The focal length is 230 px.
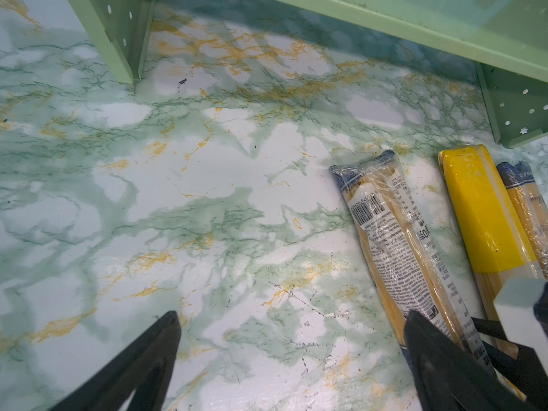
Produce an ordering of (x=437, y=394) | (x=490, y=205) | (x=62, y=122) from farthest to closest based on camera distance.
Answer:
(x=490, y=205)
(x=62, y=122)
(x=437, y=394)

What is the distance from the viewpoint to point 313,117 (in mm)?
260

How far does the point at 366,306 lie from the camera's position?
9.05 inches

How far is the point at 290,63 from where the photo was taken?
26.8 cm

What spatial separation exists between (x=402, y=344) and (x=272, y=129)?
0.787ft

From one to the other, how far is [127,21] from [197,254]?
207 millimetres

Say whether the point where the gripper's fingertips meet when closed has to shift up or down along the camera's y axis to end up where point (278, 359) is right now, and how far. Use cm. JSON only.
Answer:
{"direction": "down", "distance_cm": 7.7}

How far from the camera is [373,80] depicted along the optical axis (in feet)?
0.96

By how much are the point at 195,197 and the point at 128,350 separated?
5.94 inches

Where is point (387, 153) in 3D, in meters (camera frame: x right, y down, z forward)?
(0.123, -0.053, 0.237)

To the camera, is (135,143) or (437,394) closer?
(437,394)

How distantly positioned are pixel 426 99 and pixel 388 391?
338 millimetres

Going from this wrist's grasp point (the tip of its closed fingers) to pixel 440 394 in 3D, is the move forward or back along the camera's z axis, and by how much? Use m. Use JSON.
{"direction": "back", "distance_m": 0.021}

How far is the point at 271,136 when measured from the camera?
245 millimetres

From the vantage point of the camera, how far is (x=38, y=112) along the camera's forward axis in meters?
0.20

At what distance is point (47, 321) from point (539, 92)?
0.57 meters

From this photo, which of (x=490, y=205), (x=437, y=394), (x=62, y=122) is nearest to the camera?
(x=437, y=394)

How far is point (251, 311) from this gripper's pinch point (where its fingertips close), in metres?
0.12

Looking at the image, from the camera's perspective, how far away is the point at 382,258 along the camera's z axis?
0.21m

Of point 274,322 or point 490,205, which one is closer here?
point 274,322

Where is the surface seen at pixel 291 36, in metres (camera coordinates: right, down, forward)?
(0.023, -0.200, 0.277)

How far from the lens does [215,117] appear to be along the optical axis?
0.771 ft

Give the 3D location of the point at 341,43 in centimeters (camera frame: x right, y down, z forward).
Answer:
(9.2, -20.5, 29.3)

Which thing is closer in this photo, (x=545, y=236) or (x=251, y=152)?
(x=251, y=152)

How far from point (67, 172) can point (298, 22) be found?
29.1 cm

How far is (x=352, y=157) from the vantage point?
26.1cm

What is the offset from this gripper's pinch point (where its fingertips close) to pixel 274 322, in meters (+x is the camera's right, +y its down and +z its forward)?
(-0.005, 0.050, 0.113)
